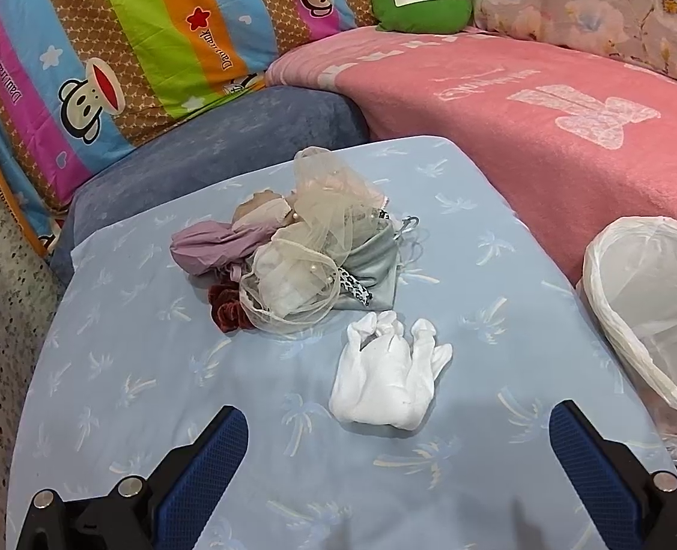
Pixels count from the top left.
Of the spot at (108, 238) and the spot at (220, 330), the more distant from the viewpoint is the spot at (108, 238).
Looking at the spot at (449, 412) and the spot at (469, 41), the camera sits closer to the spot at (449, 412).
The distance between the camera and the spot at (268, 74) comes out to 104.3 centimeters.
The distance between the camera and the spot at (151, 242) comes out to 51.2 centimeters.
